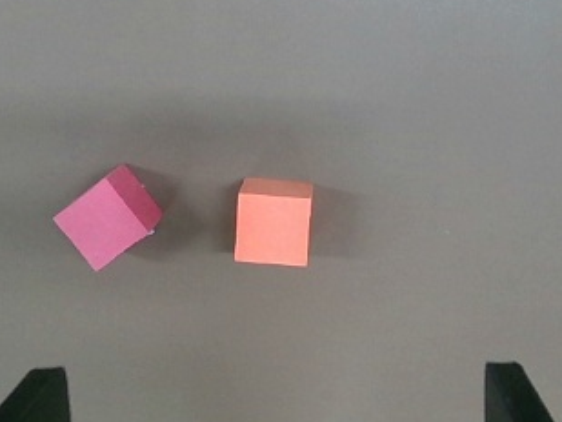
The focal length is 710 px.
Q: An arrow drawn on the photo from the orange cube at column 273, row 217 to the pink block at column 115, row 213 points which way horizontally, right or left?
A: Left
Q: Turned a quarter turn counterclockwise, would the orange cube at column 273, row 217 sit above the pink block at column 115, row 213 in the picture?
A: Yes
